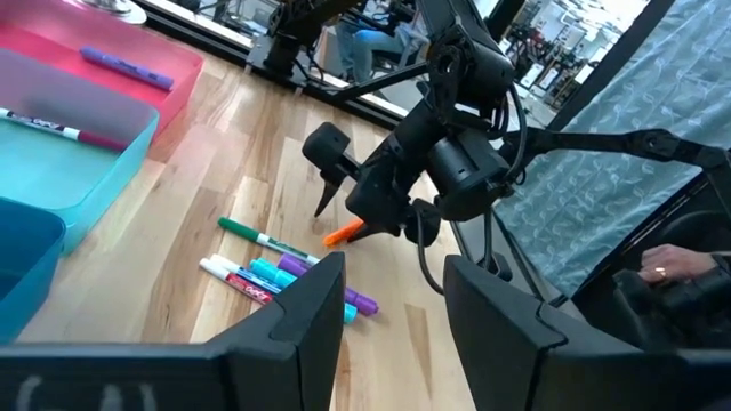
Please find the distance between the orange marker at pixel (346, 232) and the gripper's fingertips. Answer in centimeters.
37 centimeters.
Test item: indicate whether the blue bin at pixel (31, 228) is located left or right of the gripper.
Left.
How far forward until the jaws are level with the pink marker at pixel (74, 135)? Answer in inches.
12 inches.
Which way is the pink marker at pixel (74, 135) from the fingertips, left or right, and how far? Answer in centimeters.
Left by 33 centimeters.
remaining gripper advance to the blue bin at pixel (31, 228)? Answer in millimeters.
142 millimeters.
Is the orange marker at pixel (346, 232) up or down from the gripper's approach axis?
Down.
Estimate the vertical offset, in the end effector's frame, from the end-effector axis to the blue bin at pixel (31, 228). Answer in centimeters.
Down by 5 centimeters.
